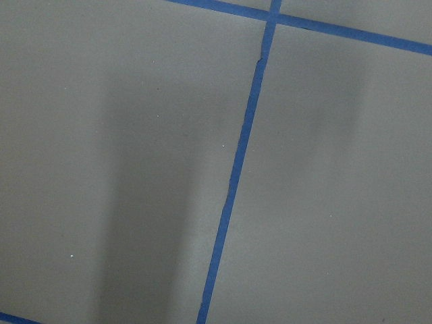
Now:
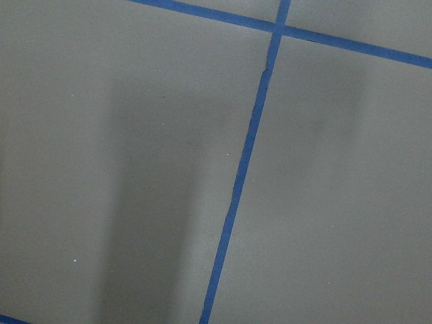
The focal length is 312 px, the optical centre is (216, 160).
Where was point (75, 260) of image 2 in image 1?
[72, 256]
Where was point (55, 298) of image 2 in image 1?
[52, 294]
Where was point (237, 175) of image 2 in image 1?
[234, 167]
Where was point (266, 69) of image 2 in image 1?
[261, 58]
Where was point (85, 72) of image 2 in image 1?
[78, 65]
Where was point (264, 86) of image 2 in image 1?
[259, 76]
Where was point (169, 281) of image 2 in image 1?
[167, 274]
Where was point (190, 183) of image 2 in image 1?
[186, 176]
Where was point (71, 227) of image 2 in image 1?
[67, 222]
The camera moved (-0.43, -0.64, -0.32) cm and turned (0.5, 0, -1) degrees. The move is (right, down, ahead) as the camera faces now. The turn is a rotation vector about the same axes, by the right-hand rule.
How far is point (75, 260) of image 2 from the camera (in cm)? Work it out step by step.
In image 1: (72, 256)
Lens distortion: small
With the camera's turn undone = (72, 256) rotated by (-0.5, 0, 1) degrees = (70, 256)
Shift in x = 70 - 75 = -5 px, too small to triangulate
Depth ~ 36.3 cm
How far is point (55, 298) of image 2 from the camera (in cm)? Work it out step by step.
In image 1: (52, 294)
Lens distortion: small
With the camera's turn undone = (52, 294) rotated by (-0.5, 0, 1) degrees = (49, 294)
Shift in x = 49 - 55 = -6 px, too small to triangulate
Depth ~ 36.8 cm
